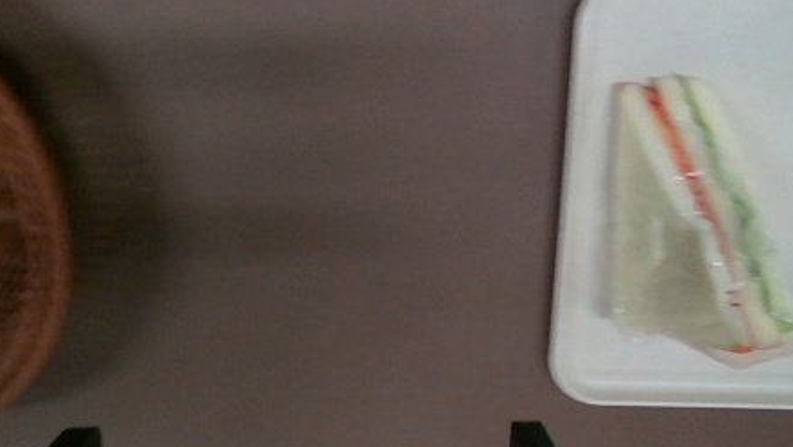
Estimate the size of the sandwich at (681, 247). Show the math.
Actual span ≈ 16.0 cm
Edges: (623, 85), (719, 350)
Apparent span = sqrt((719 - 623)^2 + (350 - 85)^2) = 282 px
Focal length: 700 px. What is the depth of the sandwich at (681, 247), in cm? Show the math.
Distance = focal length * actual span / apparent span = 700 * 16.0 / 282 = 39.7 cm
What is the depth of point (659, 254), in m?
0.411
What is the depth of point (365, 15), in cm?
38.1
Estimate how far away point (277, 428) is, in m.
0.470
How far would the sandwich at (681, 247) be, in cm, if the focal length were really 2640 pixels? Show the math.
Distance = focal length * actual span / apparent span = 2640 * 16.0 / 282 = 149.8 cm
